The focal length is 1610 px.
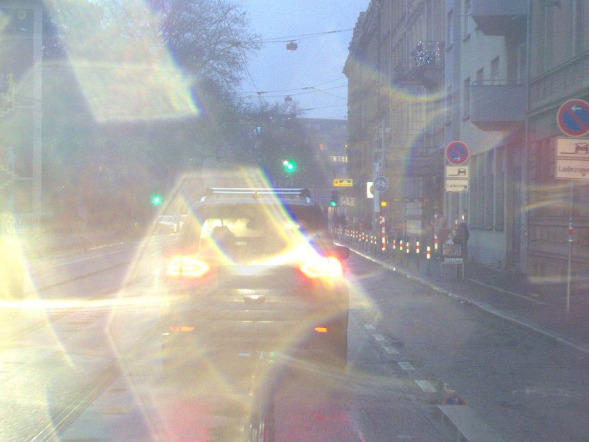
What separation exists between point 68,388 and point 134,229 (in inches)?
63.3

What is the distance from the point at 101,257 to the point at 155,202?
0.71 m

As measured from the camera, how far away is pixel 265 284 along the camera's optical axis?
14755mm

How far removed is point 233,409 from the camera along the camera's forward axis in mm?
14553

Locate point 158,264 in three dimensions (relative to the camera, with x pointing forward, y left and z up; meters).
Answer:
(14.76, 1.26, -0.39)

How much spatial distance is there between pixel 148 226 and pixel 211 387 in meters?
1.58

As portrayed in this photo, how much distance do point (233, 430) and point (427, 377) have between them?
187 centimetres

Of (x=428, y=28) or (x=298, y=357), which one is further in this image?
(x=428, y=28)

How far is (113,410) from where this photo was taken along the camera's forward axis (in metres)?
14.6

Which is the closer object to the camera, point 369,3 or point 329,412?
point 329,412

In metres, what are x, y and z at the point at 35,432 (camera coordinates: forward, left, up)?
(11.36, 1.83, -1.49)

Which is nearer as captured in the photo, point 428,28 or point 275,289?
point 275,289

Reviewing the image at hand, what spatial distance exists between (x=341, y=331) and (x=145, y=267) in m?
1.91

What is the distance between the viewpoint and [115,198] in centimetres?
1481

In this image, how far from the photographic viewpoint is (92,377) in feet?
48.3

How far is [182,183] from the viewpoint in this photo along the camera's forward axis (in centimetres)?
1486

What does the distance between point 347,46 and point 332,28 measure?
290 millimetres

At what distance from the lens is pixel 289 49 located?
1827cm

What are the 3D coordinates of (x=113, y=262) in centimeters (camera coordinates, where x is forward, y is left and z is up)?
(1465, 166, -37)

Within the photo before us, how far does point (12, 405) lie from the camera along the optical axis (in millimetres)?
12587

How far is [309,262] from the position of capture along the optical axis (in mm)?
14773
